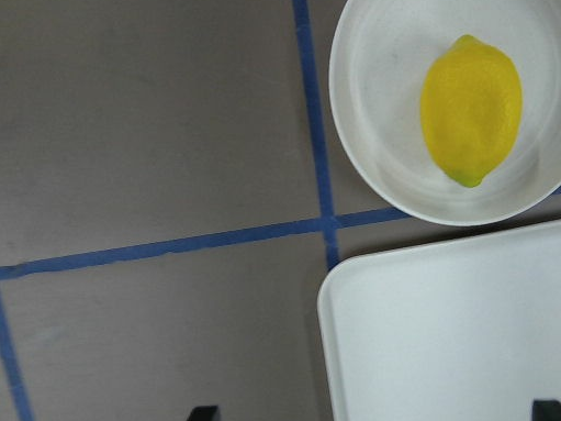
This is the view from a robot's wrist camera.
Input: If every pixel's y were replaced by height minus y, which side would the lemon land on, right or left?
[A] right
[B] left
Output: [A] right
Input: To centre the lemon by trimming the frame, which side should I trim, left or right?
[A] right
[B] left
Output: [B] left
